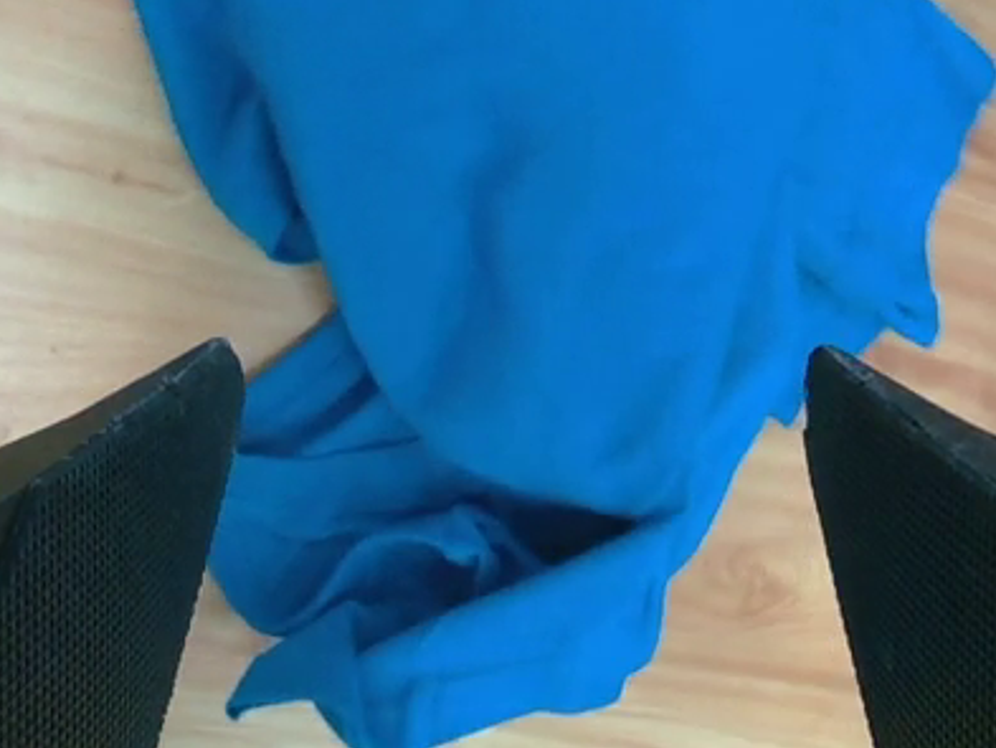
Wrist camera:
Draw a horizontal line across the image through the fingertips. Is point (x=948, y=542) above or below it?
below

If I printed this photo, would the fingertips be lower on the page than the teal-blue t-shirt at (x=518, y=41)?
yes

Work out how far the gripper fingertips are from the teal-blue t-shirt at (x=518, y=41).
roughly 166 mm

